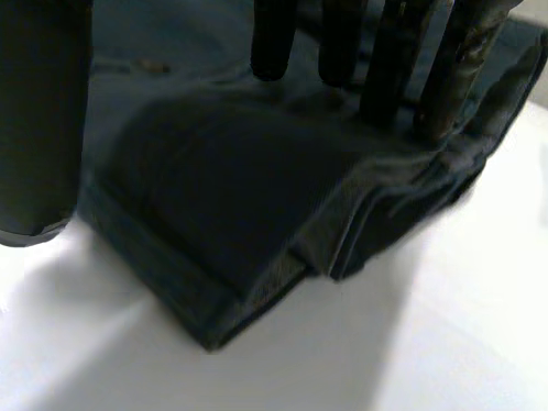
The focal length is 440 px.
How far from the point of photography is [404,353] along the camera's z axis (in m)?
0.143

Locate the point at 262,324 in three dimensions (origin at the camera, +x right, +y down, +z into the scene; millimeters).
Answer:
(-4, 36, 131)

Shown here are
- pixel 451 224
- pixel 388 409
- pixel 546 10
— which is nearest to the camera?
pixel 388 409

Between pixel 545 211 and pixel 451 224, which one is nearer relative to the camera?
pixel 451 224

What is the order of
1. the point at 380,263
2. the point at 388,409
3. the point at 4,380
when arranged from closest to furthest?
the point at 4,380 < the point at 388,409 < the point at 380,263

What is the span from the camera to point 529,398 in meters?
0.147

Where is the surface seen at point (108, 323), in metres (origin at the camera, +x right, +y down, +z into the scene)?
(-0.045, 0.032, 0.116)

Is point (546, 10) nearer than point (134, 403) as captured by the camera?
No

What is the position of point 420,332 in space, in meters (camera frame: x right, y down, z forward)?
(0.051, 0.045, 0.153)

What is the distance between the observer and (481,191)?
0.271 meters

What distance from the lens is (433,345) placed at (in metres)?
0.150

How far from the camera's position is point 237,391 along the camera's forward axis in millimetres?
113

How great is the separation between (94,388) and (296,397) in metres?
0.052

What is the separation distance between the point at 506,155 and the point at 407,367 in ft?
0.881

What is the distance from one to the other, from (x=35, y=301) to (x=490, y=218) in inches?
8.94

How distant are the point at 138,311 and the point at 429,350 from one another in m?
0.096

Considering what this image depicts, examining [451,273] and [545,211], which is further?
[545,211]

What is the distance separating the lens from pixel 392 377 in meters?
0.134

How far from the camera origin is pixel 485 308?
0.177 m

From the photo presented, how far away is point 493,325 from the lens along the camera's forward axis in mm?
170

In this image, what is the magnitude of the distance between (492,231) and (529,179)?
0.373ft

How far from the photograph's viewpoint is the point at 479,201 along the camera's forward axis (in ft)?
0.844
